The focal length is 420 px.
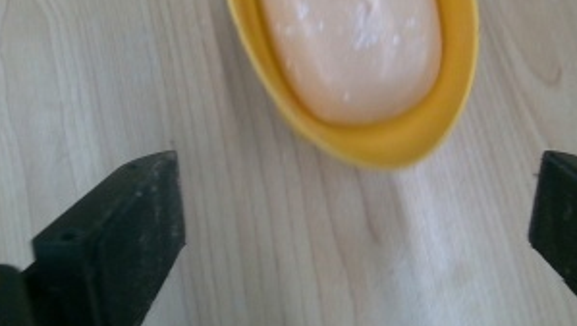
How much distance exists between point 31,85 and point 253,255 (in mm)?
121

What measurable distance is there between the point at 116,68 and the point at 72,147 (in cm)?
3.9

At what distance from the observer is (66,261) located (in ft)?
0.213

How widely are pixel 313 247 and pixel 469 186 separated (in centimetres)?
7.1

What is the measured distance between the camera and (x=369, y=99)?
0.447 feet

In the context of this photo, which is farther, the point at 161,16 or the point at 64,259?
the point at 161,16

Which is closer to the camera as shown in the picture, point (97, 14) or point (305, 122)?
point (305, 122)

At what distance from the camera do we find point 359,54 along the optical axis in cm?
13.3

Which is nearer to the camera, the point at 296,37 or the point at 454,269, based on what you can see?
the point at 296,37

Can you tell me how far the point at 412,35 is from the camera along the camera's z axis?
0.439 ft

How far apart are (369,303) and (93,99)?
14.6cm

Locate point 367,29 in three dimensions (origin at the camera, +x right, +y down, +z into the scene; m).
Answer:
(0.026, -0.043, 0.132)

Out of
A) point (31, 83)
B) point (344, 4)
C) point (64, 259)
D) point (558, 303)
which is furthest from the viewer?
point (31, 83)

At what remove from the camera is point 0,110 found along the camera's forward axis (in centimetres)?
18.9

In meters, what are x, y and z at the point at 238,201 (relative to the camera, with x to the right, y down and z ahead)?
(-0.021, 0.016, 0.180)

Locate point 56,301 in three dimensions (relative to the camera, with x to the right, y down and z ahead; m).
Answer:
(-0.035, 0.021, 0.067)

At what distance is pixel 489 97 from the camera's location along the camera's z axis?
0.175 metres

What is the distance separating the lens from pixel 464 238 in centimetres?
17.2

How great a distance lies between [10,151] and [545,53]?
236 mm

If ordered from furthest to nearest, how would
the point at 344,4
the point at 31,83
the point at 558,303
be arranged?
1. the point at 31,83
2. the point at 558,303
3. the point at 344,4

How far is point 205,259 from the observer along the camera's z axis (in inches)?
7.04

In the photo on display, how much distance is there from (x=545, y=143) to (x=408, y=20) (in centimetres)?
9.0

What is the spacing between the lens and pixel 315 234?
0.579ft
